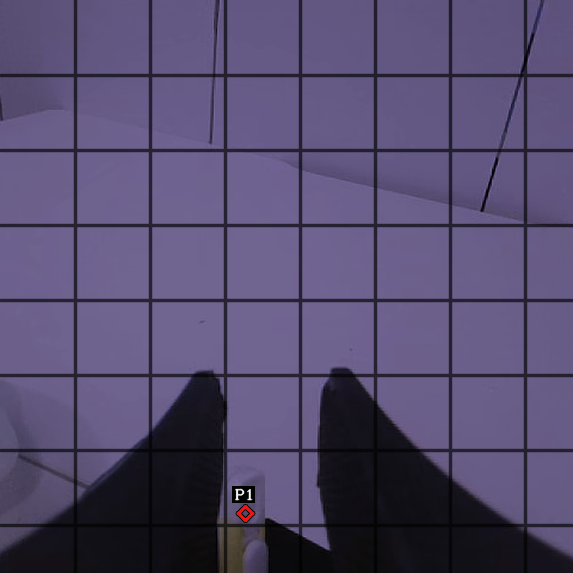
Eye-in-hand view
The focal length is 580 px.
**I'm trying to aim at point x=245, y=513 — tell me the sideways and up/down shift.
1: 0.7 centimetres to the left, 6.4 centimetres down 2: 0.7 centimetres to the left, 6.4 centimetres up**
1

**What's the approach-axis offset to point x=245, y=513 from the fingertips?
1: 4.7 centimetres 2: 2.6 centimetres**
2

